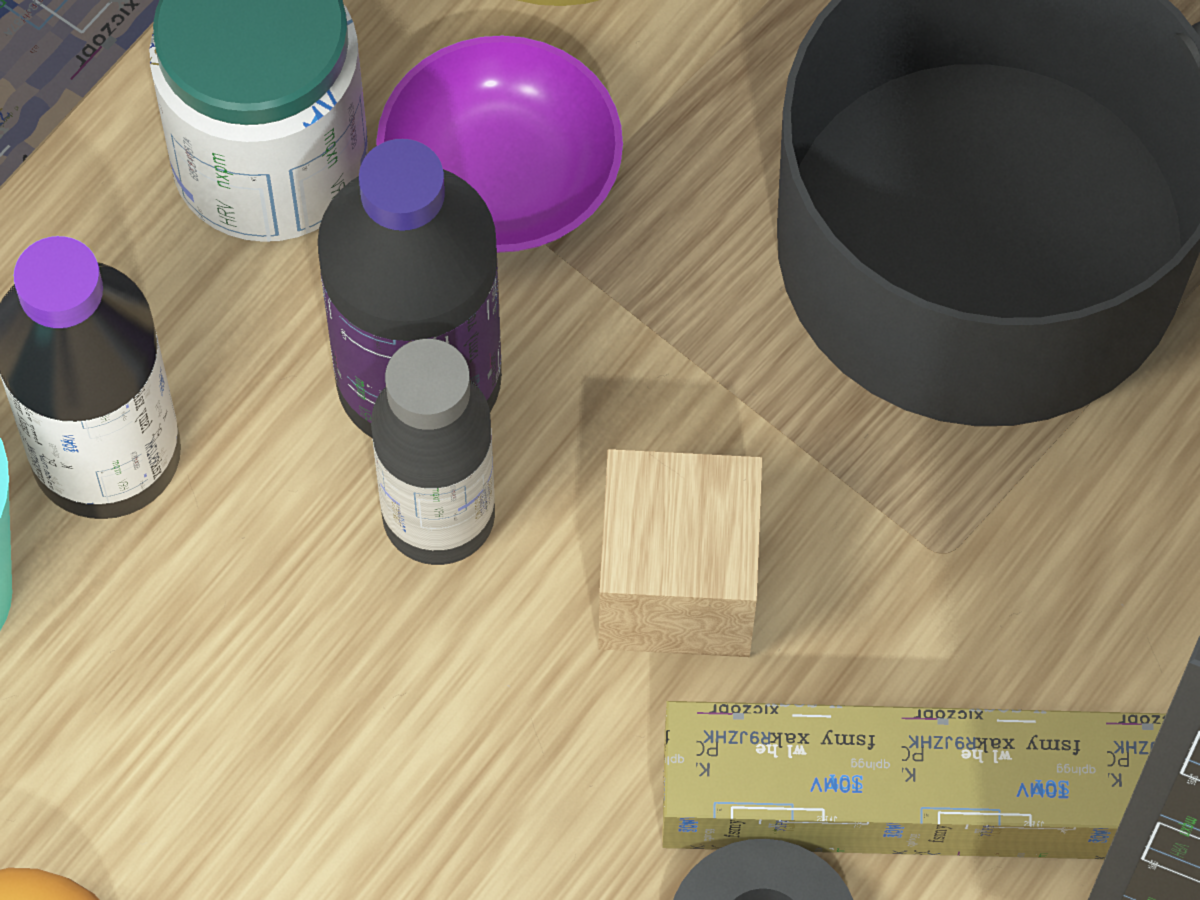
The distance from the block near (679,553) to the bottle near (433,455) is 0.1 metres.
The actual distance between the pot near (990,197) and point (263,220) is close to 0.3 metres.
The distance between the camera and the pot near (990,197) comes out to 1.5 metres.
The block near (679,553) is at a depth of 1.4 metres.
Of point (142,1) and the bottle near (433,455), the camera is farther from point (142,1).
